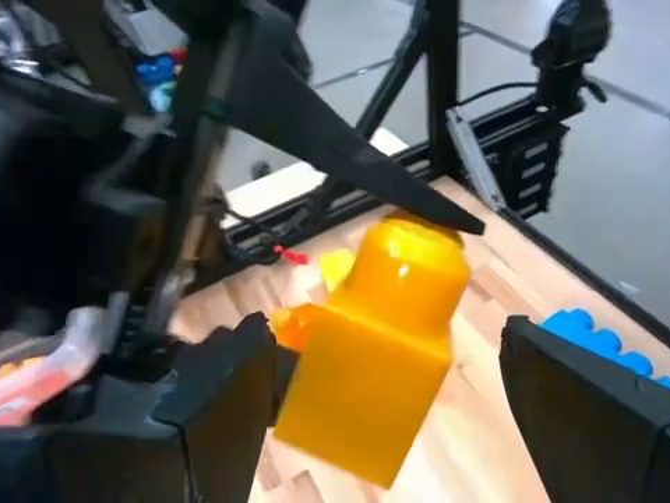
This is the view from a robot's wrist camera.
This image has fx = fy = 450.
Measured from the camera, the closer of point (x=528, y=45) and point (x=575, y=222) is point (x=575, y=222).
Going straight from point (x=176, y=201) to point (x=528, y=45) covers 315.9cm.
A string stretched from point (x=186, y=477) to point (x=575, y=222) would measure 190.1cm.
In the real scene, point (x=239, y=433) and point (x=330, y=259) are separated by 47.9cm, point to point.
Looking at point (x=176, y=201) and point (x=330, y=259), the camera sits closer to point (x=176, y=201).
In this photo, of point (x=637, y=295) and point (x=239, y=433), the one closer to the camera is point (x=239, y=433).
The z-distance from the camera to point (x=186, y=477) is 6.0cm.
